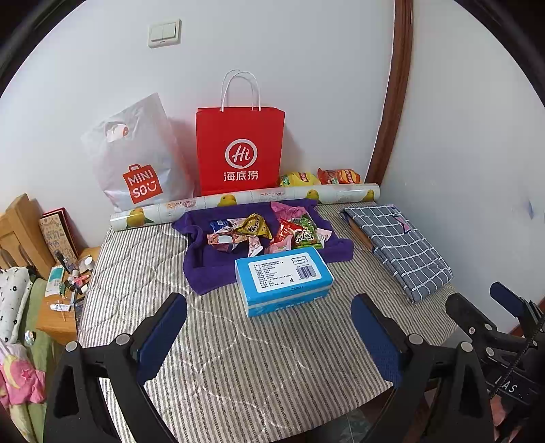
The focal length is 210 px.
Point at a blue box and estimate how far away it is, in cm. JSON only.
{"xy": [284, 279], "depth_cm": 33.7}
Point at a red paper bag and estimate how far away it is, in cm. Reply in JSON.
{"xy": [240, 150], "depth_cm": 50.6}
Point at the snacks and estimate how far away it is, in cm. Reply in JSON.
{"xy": [253, 225], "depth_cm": 45.4}
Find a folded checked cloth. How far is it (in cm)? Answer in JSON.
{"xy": [399, 245], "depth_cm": 48.8}
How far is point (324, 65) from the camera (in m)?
0.483
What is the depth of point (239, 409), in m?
0.218
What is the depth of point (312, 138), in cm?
66.2
